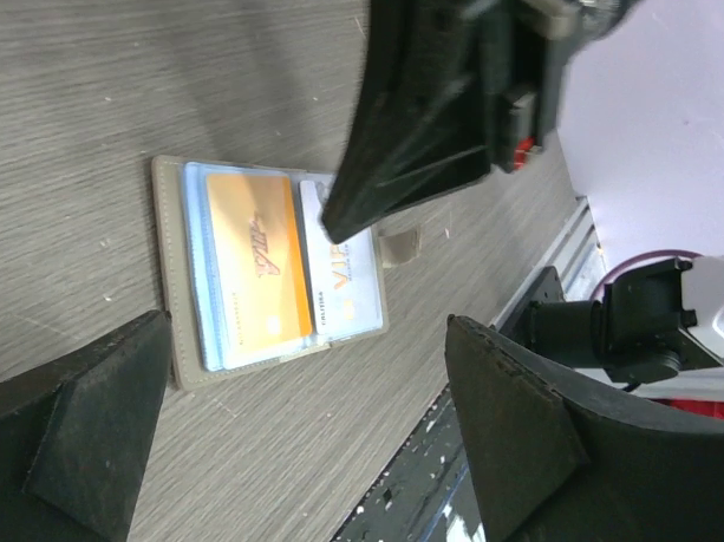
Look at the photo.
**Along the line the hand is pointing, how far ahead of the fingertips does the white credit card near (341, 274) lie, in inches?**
4.0 inches

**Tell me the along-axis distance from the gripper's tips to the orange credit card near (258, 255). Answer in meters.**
0.083 meters

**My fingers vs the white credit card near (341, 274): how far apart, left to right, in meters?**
right by 0.018 meters

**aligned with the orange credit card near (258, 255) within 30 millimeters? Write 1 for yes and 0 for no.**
0

